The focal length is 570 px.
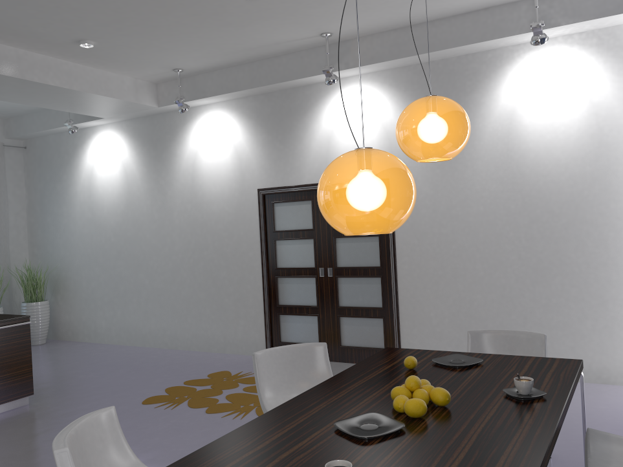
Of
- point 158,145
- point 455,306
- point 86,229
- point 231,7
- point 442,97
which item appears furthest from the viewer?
point 86,229

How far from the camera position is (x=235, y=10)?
5.04 meters

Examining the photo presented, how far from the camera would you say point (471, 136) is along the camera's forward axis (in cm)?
570

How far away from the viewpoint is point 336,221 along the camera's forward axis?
199 centimetres

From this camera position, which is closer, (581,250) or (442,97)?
(442,97)

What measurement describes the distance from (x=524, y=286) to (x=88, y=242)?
245 inches

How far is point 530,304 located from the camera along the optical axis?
5.48 meters

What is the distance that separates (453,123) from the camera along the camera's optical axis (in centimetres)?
261

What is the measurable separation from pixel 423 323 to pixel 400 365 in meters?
2.97

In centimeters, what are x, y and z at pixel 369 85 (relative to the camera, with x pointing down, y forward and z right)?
(-162, 623, 63)

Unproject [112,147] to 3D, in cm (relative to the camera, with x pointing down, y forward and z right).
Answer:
(-124, 826, -286)

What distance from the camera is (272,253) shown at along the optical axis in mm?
6968

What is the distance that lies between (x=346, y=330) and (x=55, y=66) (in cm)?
426

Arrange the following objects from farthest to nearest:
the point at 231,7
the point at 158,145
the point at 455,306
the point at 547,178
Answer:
the point at 158,145 → the point at 455,306 → the point at 547,178 → the point at 231,7

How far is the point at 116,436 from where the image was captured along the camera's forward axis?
257 cm

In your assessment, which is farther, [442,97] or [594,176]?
[594,176]

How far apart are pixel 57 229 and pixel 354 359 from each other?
529 cm

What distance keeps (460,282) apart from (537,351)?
84.8 inches

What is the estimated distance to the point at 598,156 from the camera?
202 inches

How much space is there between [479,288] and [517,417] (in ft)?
11.8

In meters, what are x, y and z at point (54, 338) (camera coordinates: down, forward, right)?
(1.65, 9.07, -4.05)

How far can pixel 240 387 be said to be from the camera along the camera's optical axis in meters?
5.76

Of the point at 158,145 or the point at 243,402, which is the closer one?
the point at 243,402
